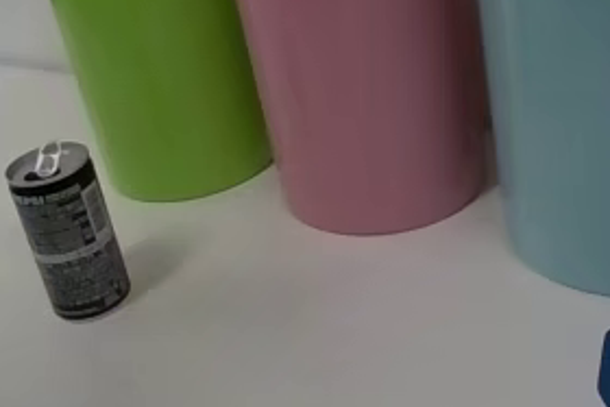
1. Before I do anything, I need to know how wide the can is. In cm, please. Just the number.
4.9
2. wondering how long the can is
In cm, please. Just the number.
11.1
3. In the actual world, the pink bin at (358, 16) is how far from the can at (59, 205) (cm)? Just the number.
20.8
